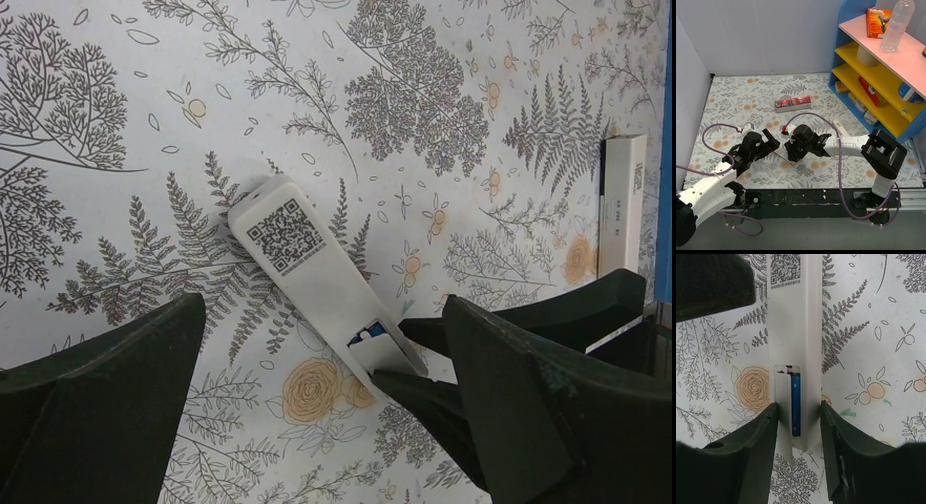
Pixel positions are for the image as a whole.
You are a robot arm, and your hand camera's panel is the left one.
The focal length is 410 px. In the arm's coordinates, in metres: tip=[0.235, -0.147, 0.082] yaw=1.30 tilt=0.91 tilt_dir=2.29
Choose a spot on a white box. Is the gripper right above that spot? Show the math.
White box: pixel (622, 205)
Going straight down, the gripper lands at: (248, 275)
Offset right in the image: about 0.350 m
Offset up in the image: about 0.031 m
Image right, in the arm's axes = (cos(yaw), sin(yaw)) = (cos(1.30), sin(1.30)) = (0.267, 0.964)
Image up, in the arm's axes = (-sin(yaw), cos(yaw)) = (-0.964, 0.267)
Move = offset right * image right + offset up * image up = 0.350 * (0.267, 0.964) + 0.031 * (-0.964, 0.267) = (0.064, 0.346) m
Target = tip + move = (0.235, -0.147) + (0.064, 0.346) = (0.299, 0.199) m
Distance to move = sqrt(0.064^2 + 0.346^2) = 0.352 m
Lined up (within 0.02 m)? 0.352 >= 0.02, so no
